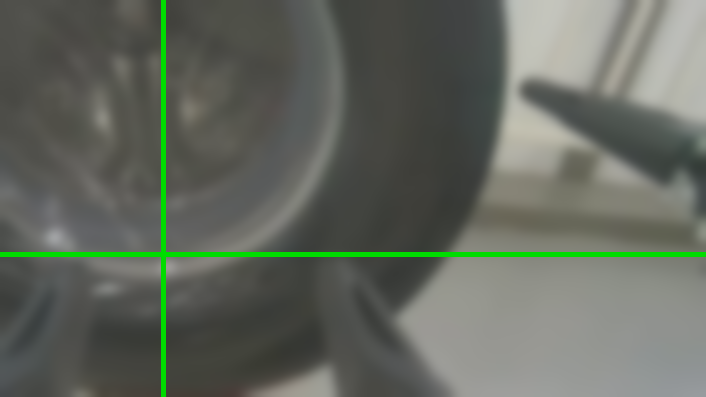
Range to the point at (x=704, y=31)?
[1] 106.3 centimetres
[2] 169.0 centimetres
[2] 169.0 centimetres
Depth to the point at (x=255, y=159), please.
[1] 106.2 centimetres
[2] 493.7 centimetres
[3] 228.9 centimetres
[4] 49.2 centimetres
[4] 49.2 centimetres
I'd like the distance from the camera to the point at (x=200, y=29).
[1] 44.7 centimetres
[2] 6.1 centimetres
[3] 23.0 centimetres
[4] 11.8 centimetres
[1] 44.7 centimetres
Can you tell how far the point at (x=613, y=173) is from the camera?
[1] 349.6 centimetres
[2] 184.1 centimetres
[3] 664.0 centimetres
[2] 184.1 centimetres
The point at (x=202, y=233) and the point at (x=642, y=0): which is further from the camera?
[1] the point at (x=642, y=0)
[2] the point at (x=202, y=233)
[1] the point at (x=642, y=0)
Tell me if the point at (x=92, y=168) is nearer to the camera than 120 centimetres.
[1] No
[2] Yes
[2] Yes
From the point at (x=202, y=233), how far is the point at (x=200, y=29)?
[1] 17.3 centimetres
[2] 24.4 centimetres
[1] 17.3 centimetres
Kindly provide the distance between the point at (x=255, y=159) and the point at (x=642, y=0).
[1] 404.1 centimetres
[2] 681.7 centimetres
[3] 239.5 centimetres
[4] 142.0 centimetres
[4] 142.0 centimetres
